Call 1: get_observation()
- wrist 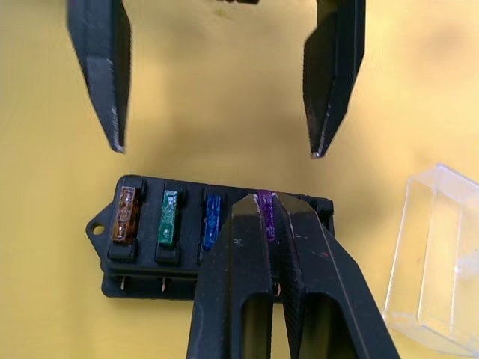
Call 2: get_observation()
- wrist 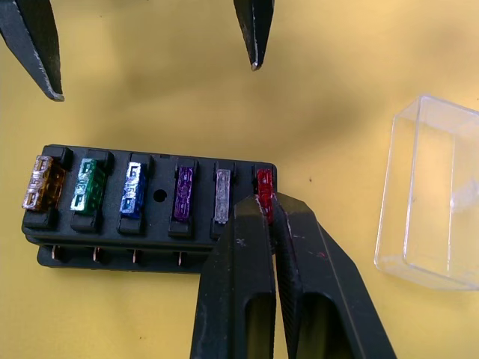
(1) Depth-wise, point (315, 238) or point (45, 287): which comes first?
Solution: point (315, 238)
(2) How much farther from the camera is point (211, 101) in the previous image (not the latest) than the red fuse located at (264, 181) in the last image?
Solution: 61 mm
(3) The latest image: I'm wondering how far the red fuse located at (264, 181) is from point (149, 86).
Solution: 86 mm
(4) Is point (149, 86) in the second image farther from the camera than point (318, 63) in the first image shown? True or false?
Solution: true
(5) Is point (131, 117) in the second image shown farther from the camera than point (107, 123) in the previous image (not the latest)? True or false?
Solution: true
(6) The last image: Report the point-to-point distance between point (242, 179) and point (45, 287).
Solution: 90 mm
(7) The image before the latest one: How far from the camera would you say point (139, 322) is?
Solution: 123 mm
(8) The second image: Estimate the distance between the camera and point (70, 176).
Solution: 109 mm
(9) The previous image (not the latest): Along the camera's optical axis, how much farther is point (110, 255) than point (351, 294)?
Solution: 44 mm
